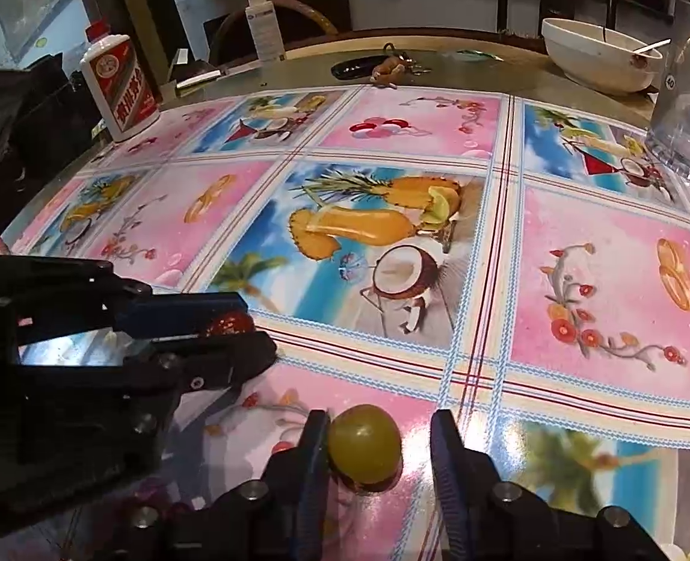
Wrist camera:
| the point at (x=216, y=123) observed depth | 358 millimetres |
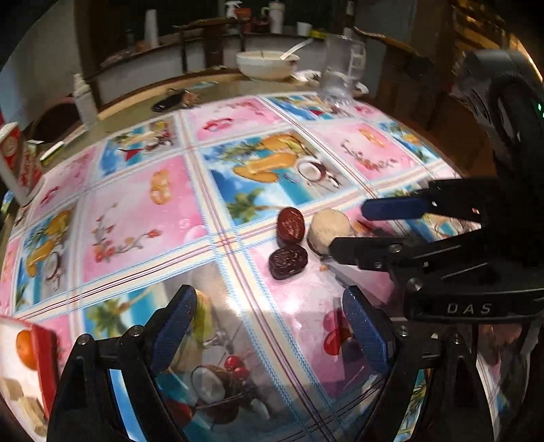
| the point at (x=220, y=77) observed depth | 519 millimetres |
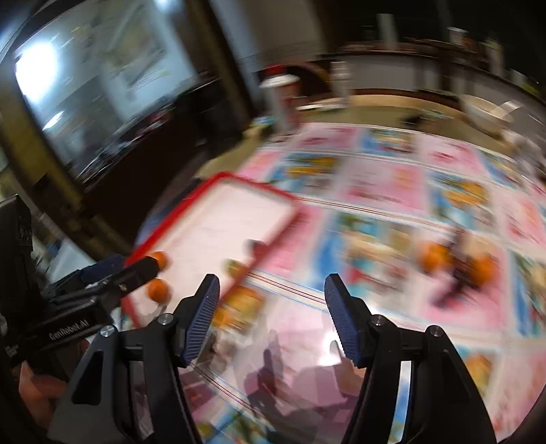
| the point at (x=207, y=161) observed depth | 636 millimetres |
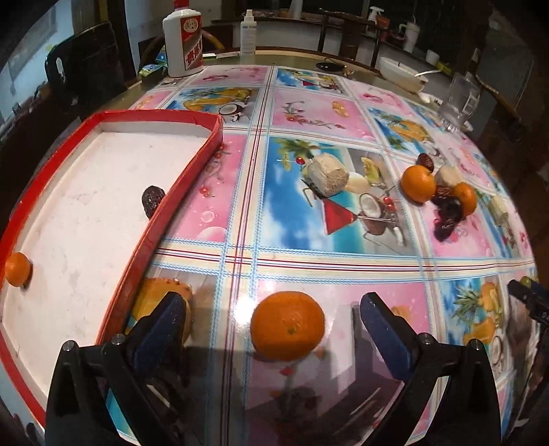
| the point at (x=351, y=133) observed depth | 220 millimetres |
